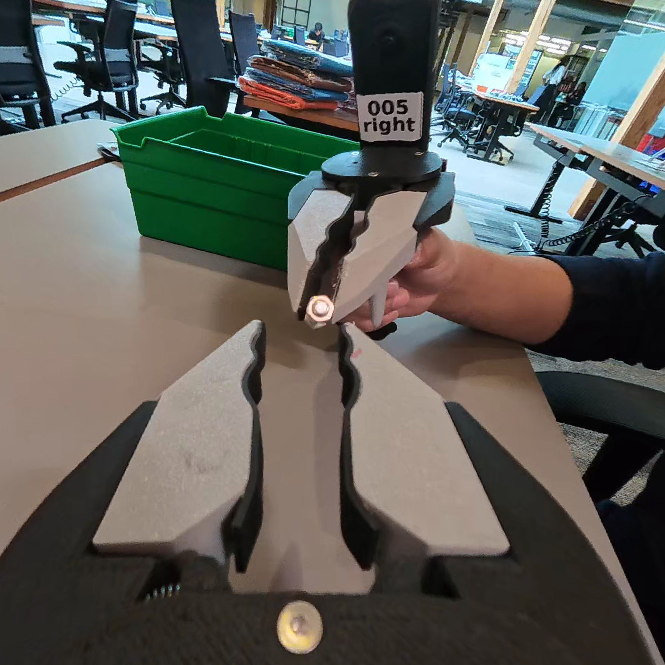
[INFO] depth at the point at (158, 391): 0.24 m.
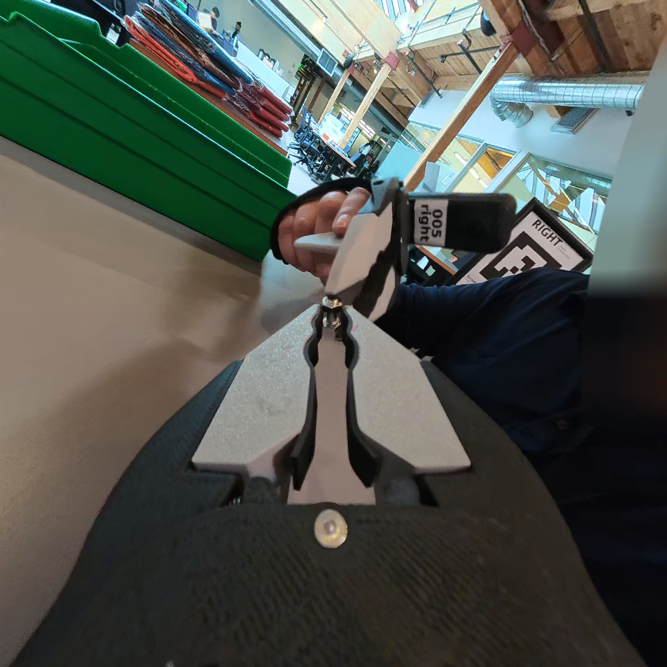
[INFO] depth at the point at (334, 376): 0.30 m.
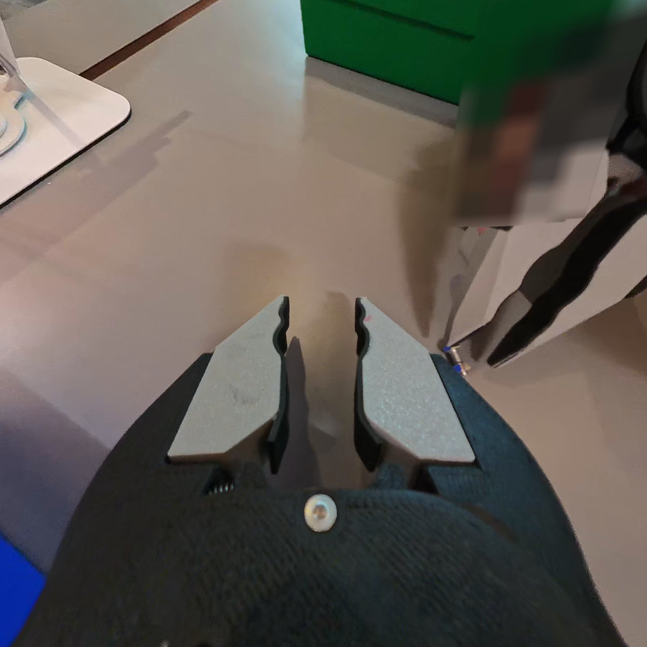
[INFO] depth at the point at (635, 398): 0.17 m.
